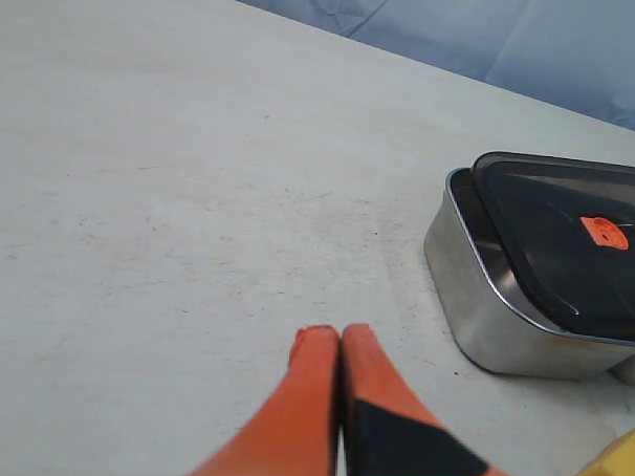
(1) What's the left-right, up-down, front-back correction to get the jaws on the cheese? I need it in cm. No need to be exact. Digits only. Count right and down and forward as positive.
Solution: +15, +14, +11
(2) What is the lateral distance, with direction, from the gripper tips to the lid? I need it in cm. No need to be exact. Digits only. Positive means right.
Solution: +15
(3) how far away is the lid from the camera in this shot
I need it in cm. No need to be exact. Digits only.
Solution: 32
